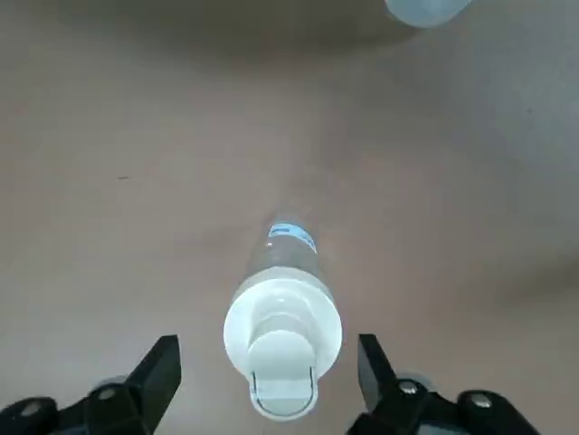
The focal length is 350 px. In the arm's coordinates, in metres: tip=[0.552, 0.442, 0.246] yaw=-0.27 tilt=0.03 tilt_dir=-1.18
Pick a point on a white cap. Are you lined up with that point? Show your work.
White cap: at (282, 331)
Spot straight below the gripper: (271, 341)
Error right in the image: about 0.005 m
Error up in the image: about 0.014 m
Image right, in the arm's axes = (cos(yaw), sin(yaw)) = (cos(-0.27), sin(-0.27)) = (0.964, -0.267)
Image up, in the arm's axes = (-sin(yaw), cos(yaw)) = (0.267, 0.964)
Move = error right * image right + error up * image up = 0.005 * (0.964, -0.267) + 0.014 * (0.267, 0.964) = (0.009, 0.012) m
Goal = tip + move = (0.552, 0.442) + (0.009, 0.012) = (0.561, 0.454) m
Distance to move = sqrt(0.009^2 + 0.012^2) = 0.015 m
Lined up (within 0.02 m)? 0.015 < 0.02, so yes
